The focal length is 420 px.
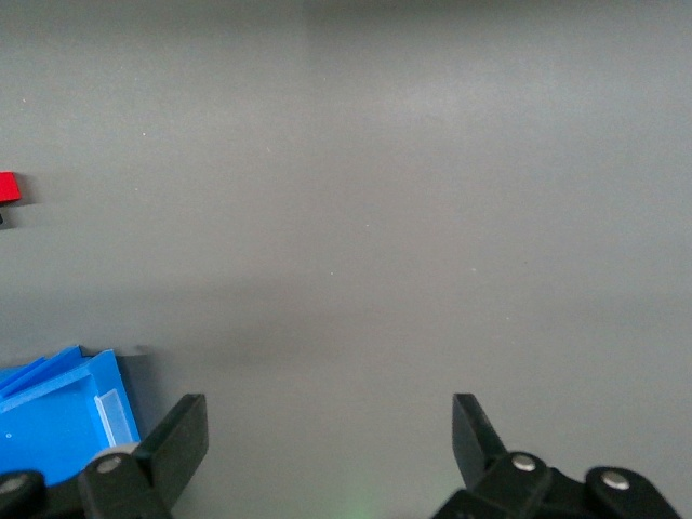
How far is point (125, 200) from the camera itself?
0.53m

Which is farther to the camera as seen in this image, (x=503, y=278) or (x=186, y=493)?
(x=186, y=493)

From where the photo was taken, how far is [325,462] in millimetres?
623

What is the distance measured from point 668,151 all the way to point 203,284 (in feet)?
2.02

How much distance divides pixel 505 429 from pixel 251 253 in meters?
0.45

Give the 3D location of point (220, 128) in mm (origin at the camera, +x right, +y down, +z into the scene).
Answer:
(-158, -163, 511)

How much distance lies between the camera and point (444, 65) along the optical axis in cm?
49.4

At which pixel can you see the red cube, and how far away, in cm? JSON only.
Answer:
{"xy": [10, 188], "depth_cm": 51.9}

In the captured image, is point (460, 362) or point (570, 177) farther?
point (460, 362)

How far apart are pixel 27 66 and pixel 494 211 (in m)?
0.59

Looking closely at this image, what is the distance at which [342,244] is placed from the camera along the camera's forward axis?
0.55m

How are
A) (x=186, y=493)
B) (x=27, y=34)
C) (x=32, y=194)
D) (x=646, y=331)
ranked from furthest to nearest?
(x=186, y=493)
(x=646, y=331)
(x=32, y=194)
(x=27, y=34)

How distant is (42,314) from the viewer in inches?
22.35

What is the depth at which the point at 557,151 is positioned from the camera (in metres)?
0.52

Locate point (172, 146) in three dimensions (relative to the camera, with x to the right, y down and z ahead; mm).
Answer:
(-219, -142, 516)

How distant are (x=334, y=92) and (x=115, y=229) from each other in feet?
1.09

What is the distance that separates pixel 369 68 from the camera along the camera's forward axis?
49.5 centimetres

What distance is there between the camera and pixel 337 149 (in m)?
0.52
